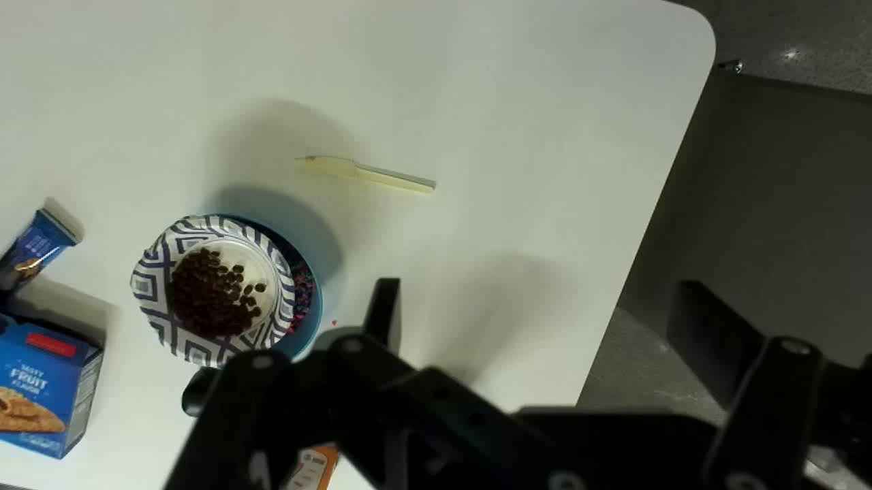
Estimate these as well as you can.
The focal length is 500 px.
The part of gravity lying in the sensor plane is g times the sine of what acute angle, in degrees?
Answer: 19
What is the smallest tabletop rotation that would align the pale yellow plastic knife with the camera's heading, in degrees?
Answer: 84
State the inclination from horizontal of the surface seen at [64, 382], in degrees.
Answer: 7
